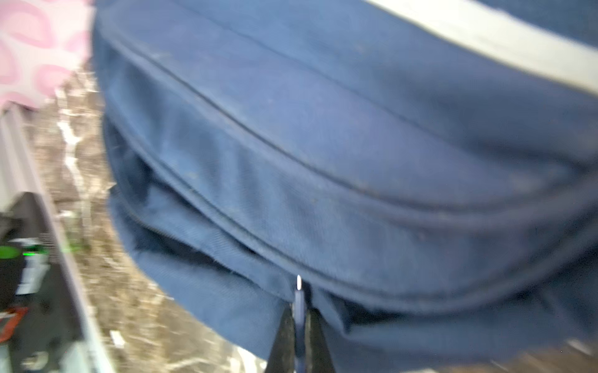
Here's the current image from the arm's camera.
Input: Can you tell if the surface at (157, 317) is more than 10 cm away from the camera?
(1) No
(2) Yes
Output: 2
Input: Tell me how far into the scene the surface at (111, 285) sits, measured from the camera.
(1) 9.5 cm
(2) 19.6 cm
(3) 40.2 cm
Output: 2
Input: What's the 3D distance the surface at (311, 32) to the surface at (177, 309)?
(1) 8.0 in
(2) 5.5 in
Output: 1
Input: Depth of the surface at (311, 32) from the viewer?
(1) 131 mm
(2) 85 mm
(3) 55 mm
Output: 2
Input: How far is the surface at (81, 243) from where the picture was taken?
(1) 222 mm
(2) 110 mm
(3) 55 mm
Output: 1
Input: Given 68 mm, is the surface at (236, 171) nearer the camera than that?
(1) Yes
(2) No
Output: 2
